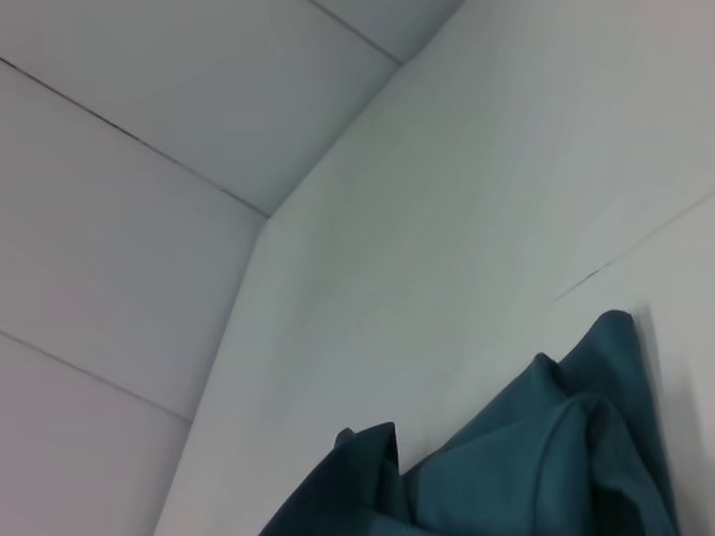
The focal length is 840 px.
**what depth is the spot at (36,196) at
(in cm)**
roughly 112.8 centimeters

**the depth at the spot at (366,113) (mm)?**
roughly 1130 millimeters

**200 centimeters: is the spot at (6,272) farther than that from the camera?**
no

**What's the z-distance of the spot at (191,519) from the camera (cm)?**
roughly 89.8 centimeters

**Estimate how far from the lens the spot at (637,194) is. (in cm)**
roughly 47.4 centimeters

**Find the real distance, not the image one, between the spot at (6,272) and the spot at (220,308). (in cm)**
roughly 28.9 centimeters

